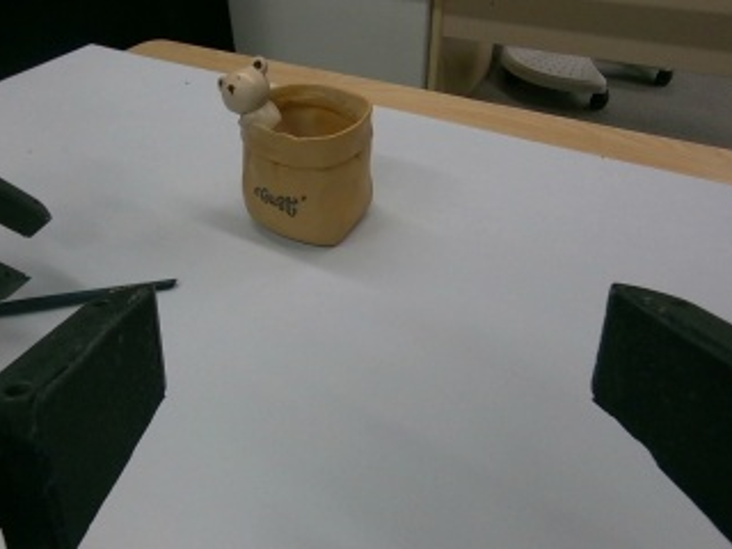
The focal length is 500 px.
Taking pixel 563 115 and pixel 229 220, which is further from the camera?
pixel 563 115

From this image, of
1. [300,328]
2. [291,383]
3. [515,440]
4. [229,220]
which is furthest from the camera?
[229,220]

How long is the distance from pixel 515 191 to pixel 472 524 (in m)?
0.236

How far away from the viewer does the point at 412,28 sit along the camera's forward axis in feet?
4.756

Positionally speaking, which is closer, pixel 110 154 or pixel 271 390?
pixel 271 390

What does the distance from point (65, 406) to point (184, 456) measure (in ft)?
0.554

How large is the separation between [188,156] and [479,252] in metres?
0.247

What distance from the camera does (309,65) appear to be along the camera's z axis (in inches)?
64.39

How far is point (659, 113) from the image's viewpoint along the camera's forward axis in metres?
1.743

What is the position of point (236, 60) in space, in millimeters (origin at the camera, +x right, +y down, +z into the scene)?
(-160, -265, 603)

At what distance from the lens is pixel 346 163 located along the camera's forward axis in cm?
27.9

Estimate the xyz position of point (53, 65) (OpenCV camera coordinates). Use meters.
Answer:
(-0.367, -0.247, 0.557)

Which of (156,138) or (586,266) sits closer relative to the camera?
(586,266)

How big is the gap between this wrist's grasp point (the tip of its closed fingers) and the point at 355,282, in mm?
179

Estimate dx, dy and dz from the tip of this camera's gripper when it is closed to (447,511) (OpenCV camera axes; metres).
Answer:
(0.030, 0.086, 0.084)

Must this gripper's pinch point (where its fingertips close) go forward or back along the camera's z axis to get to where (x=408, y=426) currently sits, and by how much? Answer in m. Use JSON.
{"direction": "forward", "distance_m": 0.111}

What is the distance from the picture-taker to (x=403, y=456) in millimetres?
213

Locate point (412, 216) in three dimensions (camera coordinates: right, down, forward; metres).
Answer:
(0.031, -0.039, 0.339)

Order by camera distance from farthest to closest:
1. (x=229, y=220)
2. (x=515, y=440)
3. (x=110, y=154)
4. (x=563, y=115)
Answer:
(x=563, y=115) → (x=110, y=154) → (x=229, y=220) → (x=515, y=440)

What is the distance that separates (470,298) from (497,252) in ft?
0.149

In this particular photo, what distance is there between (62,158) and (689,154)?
0.523m

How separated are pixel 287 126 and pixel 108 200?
0.494 ft

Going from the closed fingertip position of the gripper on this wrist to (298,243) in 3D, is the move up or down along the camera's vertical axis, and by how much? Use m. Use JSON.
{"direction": "up", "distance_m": 0.026}

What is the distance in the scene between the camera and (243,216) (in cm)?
34.0

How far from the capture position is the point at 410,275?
0.967 ft

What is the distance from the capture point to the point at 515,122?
0.472 metres

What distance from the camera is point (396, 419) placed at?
22.6cm
